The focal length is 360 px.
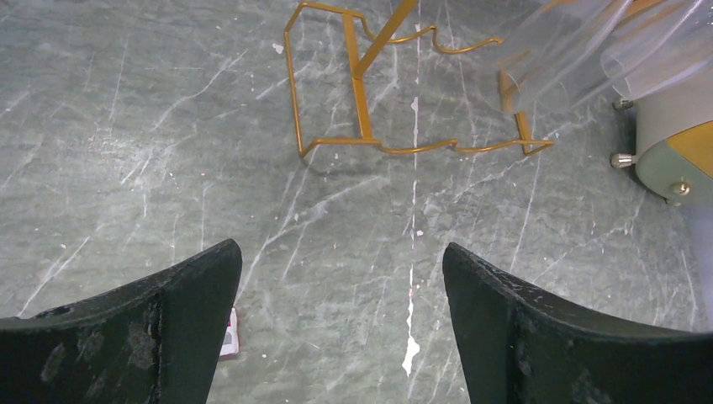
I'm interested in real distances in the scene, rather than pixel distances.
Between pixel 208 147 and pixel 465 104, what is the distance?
336mm

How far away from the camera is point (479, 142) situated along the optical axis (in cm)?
48.8

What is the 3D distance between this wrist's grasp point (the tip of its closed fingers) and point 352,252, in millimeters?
230

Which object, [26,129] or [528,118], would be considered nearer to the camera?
[26,129]

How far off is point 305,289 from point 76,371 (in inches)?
11.43

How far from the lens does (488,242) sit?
454 mm

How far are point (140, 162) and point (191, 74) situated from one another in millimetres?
100

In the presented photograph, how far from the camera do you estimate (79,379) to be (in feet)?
0.21

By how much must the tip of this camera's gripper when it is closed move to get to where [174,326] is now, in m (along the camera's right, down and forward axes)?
(-0.042, 0.015, -0.054)

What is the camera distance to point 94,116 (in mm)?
308

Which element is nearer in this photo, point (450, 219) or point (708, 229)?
point (450, 219)

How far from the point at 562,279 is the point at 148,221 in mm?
503

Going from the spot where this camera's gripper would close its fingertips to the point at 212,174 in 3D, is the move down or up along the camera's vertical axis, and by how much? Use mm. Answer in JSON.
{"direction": "up", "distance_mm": 45}

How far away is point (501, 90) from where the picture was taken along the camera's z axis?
1.658 feet

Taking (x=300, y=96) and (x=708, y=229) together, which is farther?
(x=708, y=229)

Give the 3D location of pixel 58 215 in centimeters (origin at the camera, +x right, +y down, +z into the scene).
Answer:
(-23.4, 0.8, 28.2)

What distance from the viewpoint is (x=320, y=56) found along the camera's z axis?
1.368ft

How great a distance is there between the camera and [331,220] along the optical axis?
375 millimetres

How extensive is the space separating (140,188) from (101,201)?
0.03 metres

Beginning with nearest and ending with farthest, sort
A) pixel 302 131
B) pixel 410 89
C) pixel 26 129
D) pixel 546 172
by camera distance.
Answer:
pixel 26 129, pixel 302 131, pixel 410 89, pixel 546 172

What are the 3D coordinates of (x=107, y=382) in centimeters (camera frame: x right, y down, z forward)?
(-4.8, 3.5, 7.0)

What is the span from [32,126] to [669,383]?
39.6 centimetres

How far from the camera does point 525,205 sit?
1.628 ft

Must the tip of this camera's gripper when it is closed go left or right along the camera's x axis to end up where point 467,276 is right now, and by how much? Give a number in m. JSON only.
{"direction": "right", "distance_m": 0.042}

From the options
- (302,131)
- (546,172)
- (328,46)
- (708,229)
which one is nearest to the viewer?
(302,131)

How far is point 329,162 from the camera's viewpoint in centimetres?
39.0

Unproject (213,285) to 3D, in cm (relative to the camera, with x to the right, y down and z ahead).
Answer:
(-4.7, 2.7, 12.0)
